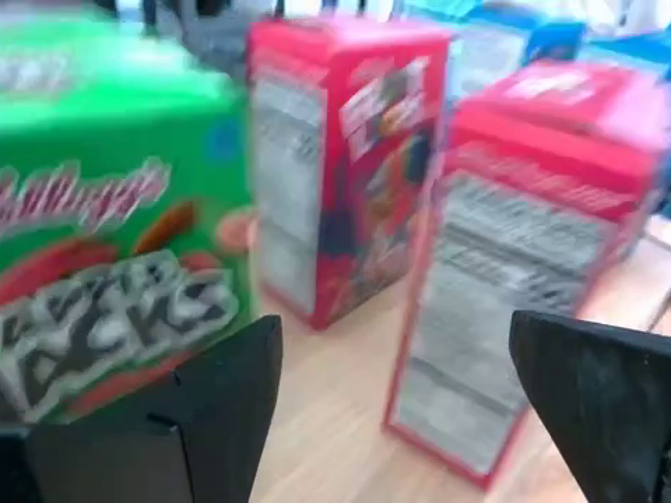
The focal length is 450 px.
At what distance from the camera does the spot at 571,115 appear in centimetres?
~9.5 cm
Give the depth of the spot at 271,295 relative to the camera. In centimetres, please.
~22.1 cm
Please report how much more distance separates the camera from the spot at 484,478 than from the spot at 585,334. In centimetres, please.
~7.4 cm
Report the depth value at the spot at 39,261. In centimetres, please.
~8.6 cm
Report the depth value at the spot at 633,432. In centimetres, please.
~6.4 cm
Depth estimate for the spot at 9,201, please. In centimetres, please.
~7.8 cm
